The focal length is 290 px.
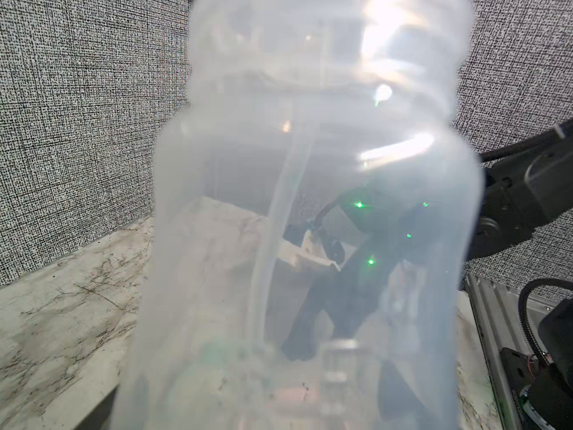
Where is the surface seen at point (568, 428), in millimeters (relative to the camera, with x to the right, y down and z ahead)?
(328, 235, 365)

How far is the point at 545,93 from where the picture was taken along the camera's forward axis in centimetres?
54.0

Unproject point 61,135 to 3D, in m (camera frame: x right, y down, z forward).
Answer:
(-0.384, -0.127, 0.455)

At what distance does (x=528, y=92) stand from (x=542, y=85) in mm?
19

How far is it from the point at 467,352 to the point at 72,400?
0.544 metres

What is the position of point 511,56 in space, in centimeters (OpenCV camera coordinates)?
(38.8, -25.9, 54.0)

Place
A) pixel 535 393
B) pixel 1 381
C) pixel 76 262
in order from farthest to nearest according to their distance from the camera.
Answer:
pixel 76 262, pixel 535 393, pixel 1 381

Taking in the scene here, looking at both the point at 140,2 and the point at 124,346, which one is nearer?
the point at 124,346

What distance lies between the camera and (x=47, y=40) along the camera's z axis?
39.8cm

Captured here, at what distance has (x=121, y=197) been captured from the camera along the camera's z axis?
593 millimetres

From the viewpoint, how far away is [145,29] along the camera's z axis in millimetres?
547

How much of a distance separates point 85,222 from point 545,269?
3.022ft

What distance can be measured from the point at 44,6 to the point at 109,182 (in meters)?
0.280

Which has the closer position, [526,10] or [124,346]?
[124,346]

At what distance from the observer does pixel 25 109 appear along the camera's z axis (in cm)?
39.7

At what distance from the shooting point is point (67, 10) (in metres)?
0.410

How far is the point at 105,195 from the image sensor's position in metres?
0.554

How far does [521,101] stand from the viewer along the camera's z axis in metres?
0.556

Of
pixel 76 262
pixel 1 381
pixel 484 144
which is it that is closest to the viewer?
pixel 1 381

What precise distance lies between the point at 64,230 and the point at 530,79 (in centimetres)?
86.4

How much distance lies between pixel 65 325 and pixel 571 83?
2.816ft

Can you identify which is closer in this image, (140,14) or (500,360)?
(500,360)

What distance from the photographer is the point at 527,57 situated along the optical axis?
53.4 cm
